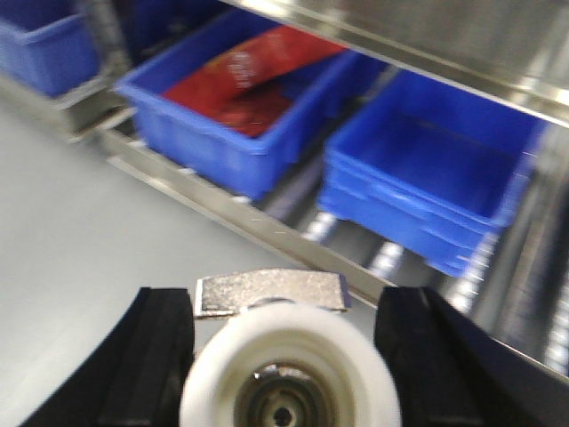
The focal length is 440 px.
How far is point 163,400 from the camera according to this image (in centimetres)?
8.2

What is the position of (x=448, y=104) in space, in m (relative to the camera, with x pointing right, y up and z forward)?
(0.399, 0.232, 1.083)

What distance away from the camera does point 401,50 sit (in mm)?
466

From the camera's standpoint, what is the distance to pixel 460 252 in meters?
0.80

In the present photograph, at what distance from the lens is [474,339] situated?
3.57 inches

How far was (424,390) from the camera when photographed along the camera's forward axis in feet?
0.27

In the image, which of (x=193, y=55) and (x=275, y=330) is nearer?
(x=275, y=330)

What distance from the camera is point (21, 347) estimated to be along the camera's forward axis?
0.95 meters

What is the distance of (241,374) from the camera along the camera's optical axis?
10.0 cm

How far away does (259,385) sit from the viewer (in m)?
0.10

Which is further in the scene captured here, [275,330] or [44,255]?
[44,255]

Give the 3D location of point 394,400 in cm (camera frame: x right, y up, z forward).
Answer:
(2.2, -4.0, 8.9)

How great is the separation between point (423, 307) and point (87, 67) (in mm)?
1317

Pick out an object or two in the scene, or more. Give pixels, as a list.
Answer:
- blue box [418, 190]

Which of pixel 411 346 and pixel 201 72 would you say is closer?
pixel 411 346

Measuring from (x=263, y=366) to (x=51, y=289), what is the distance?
102.8 centimetres

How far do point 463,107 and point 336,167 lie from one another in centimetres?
43.9

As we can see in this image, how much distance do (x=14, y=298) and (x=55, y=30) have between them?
25.43 inches
